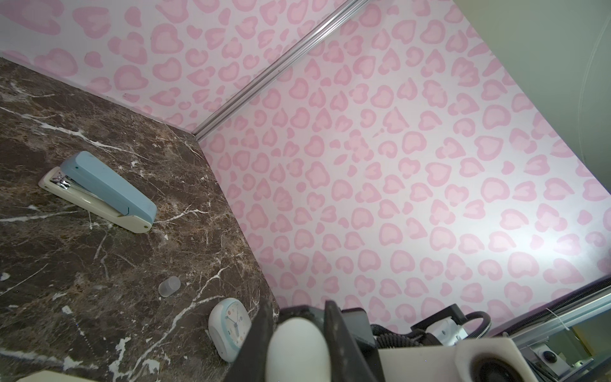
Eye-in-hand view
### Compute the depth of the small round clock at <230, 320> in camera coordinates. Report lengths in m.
about 0.426 metres

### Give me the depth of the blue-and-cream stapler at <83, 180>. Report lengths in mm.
about 313 millimetres

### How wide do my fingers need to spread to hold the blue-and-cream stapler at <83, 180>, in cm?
about 7.1 centimetres

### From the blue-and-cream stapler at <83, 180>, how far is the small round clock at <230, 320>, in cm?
about 33.2 centimetres

